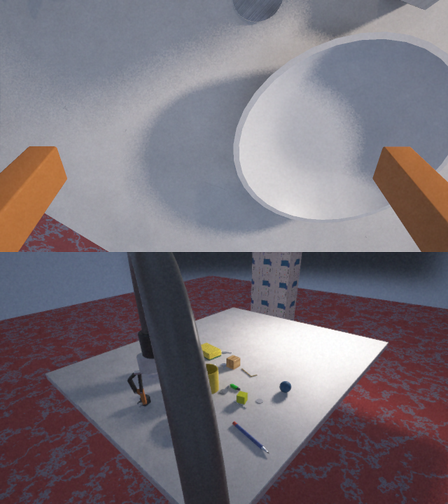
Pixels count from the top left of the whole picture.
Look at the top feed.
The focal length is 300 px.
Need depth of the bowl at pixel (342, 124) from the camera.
17.0 centimetres.

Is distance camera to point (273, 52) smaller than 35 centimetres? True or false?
True.

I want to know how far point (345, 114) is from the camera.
16.6 centimetres.

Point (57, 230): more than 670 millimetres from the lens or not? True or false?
True.

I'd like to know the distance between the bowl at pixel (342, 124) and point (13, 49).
17.5 centimetres.

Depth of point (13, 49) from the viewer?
14.5 centimetres.

